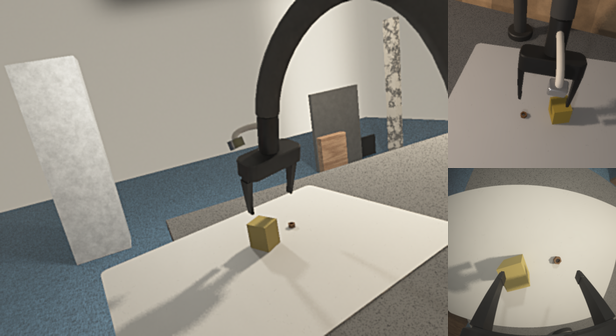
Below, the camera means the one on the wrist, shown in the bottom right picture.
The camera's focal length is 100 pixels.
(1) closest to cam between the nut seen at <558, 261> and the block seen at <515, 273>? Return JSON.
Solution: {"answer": "block"}
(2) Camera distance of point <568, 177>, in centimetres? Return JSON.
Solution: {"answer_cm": 17.3}
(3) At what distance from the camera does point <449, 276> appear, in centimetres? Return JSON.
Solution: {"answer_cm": 21.2}
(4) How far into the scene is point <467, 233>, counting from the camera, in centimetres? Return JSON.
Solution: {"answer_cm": 19.0}
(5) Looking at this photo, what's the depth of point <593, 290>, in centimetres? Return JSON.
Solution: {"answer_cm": 9.2}
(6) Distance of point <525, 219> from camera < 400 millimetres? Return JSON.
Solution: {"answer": true}
